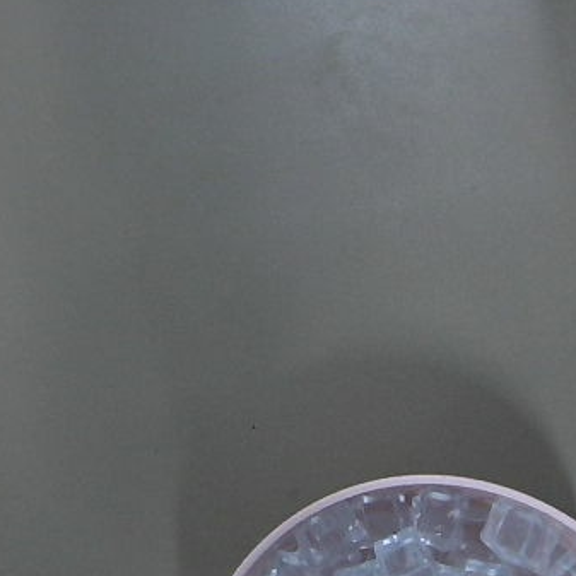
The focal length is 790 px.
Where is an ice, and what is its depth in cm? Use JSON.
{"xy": [518, 535], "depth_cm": 33.5}
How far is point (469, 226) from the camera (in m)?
0.420
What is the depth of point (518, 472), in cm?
40.2
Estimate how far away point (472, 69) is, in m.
0.430
